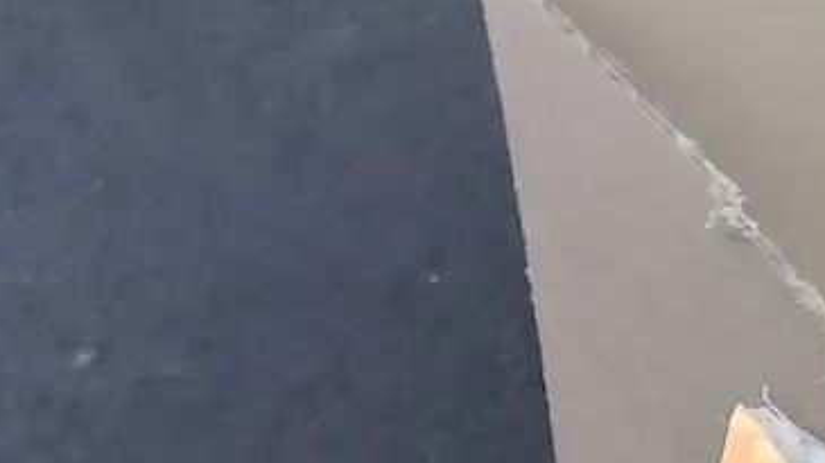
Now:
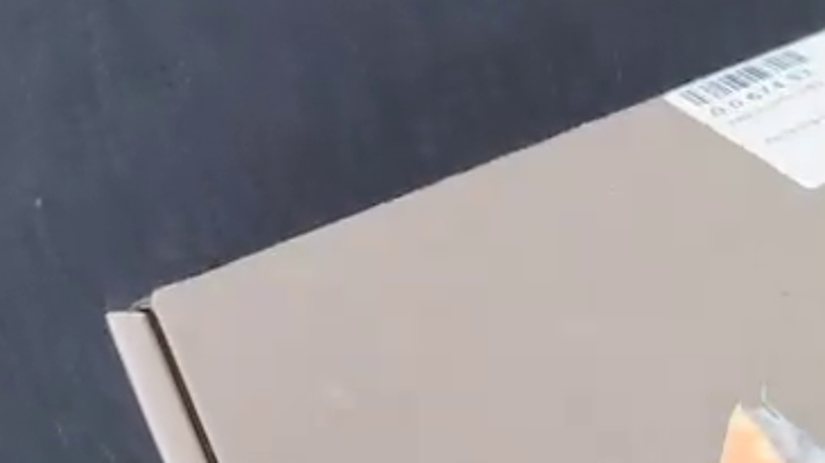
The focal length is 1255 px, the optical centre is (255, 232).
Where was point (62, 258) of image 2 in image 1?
out of view
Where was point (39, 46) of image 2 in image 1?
[458, 338]
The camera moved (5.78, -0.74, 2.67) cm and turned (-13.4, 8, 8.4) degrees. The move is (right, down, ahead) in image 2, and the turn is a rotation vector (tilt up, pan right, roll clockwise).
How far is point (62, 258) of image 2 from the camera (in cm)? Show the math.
In image 1: out of view, so can't triangulate
Depth by eye ≈ 28.6 cm
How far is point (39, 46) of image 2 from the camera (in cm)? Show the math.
In image 1: (458, 338)
Lens distortion: small
Corrected for the turn = (458, 338) rotated by (13.4, -8, -8.4) degrees = (274, 26)
Disparity in x = 274 - 39 = 235 px
Pixels from centre = 274 - 255 = 19 px
Depth = (focal length * move right - pixels from centre * move ahead) / disparity = (1255 * 5.78 - 19 * 2.67) / 235 = (7253.9 - 50.73) / 235 = 7203.17 / 235 = 30.7 cm
